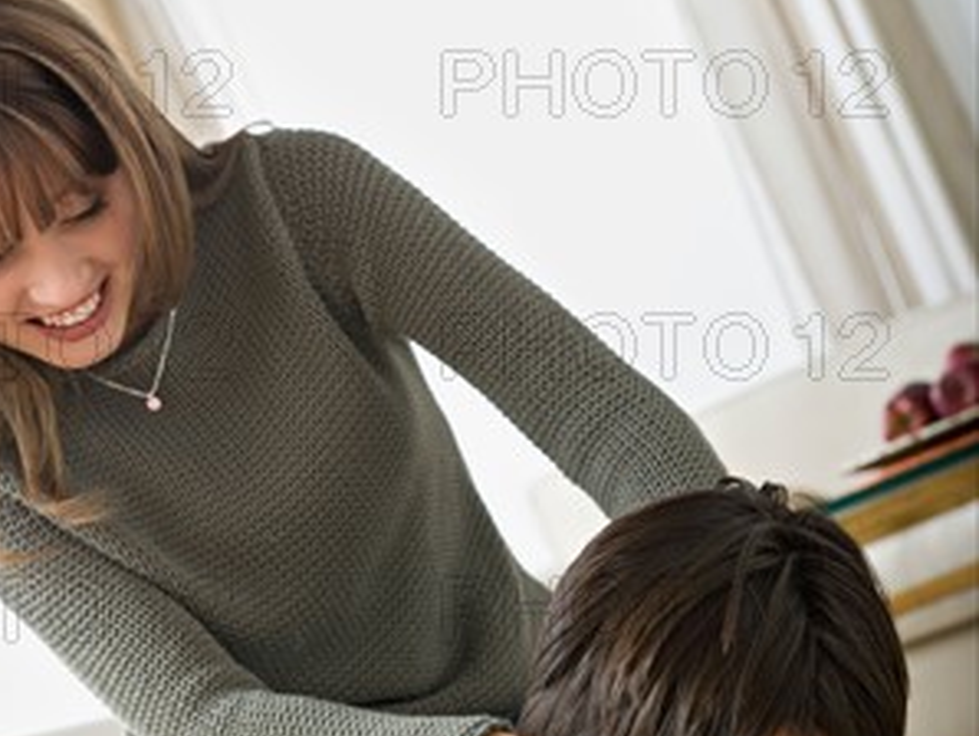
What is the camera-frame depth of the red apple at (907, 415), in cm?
360.0
